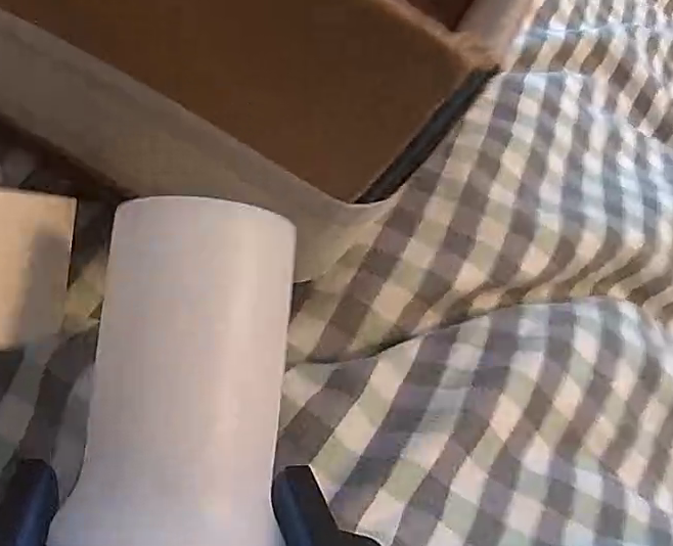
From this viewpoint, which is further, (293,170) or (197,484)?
(293,170)

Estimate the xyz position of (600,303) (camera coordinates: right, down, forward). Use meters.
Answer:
(0.096, 0.009, 0.212)

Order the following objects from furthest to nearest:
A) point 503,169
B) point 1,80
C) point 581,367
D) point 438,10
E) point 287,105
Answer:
point 438,10
point 503,169
point 581,367
point 1,80
point 287,105

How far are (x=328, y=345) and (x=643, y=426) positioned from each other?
0.108 metres

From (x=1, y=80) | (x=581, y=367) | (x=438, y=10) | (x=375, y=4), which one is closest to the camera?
(x=375, y=4)

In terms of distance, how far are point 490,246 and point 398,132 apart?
0.109 m

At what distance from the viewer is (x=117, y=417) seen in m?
0.087

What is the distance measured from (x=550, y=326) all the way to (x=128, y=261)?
14.2 centimetres

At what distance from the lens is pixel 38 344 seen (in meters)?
0.138

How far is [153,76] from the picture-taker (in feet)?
0.365

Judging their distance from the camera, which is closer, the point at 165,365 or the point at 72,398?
the point at 165,365

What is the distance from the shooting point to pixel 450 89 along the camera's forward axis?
89 millimetres

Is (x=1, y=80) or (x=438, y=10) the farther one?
(x=438, y=10)

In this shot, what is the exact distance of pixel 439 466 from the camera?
0.502 feet

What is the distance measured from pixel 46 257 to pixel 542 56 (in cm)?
25.3

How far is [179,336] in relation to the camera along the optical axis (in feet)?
0.285

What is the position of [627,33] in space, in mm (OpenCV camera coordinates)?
(178, -138, 325)

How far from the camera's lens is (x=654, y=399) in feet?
0.617

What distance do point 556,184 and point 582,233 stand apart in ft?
0.080

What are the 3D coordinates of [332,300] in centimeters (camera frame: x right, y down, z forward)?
(-0.1, 0.8, 17.8)

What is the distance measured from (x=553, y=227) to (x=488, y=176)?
29 millimetres

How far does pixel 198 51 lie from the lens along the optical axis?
0.335ft

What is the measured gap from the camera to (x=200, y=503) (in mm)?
84
